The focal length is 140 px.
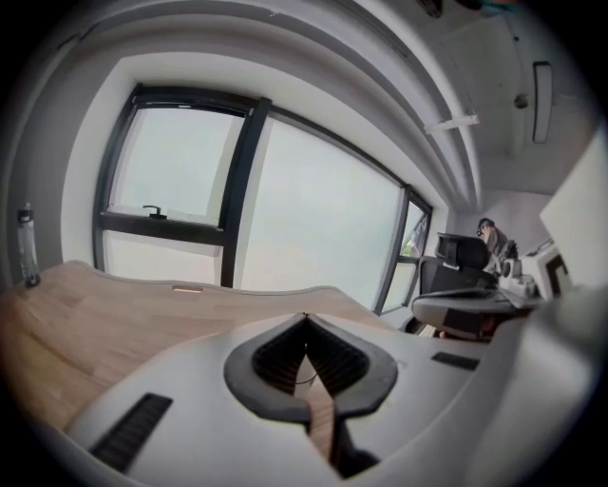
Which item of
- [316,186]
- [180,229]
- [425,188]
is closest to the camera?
[180,229]

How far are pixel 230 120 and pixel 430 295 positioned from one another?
116.1 cm

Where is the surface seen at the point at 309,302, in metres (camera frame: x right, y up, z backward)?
(0.022, -0.240, -0.550)

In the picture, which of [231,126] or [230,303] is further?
[231,126]

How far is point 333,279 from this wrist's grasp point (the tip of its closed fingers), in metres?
1.225

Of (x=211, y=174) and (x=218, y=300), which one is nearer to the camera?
(x=218, y=300)

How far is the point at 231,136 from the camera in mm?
710

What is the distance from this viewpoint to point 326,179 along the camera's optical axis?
1.060m

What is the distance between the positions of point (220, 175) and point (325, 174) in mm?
742

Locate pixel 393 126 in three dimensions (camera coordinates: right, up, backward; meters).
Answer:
(0.693, 0.895, -0.817)

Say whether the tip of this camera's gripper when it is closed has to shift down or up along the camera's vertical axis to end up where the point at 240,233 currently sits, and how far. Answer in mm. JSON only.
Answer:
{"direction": "up", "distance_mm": 114}

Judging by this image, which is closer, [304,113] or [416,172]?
[304,113]

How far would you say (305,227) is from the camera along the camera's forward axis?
1.059 m

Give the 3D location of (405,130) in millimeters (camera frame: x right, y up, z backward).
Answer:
(863, 957, -881)

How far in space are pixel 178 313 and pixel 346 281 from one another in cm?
131.0

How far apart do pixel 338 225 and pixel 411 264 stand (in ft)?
5.392

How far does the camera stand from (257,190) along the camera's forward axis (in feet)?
2.853

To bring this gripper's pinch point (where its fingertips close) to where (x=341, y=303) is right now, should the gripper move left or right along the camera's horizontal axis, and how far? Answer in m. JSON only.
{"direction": "right", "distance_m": 0.155}

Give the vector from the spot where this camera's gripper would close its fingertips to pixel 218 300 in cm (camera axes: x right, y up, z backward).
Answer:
(-29.9, -14.2, -32.2)

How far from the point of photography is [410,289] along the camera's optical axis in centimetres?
198.3

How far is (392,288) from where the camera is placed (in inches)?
70.46

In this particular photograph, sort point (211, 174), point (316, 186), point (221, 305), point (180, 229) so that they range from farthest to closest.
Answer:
point (316, 186) > point (211, 174) > point (180, 229) > point (221, 305)

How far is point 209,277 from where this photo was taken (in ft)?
2.642

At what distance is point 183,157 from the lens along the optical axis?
2.051 ft

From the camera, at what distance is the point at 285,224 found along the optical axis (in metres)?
0.990

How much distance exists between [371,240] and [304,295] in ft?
3.585

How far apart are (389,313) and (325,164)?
2222 millimetres
